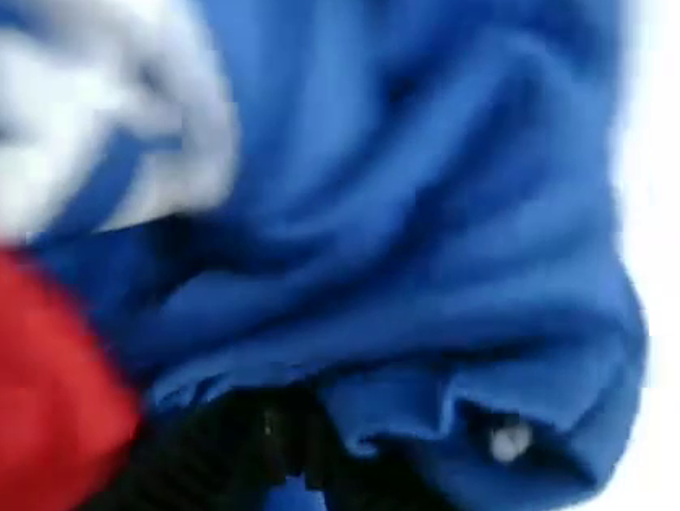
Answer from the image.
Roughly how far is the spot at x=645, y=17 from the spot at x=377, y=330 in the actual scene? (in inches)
approx. 2.3 in
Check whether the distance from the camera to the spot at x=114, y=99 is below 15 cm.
yes
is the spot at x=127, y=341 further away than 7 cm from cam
yes
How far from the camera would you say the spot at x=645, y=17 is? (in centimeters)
approx. 10.5 cm
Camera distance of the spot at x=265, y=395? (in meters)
approx. 0.117 m
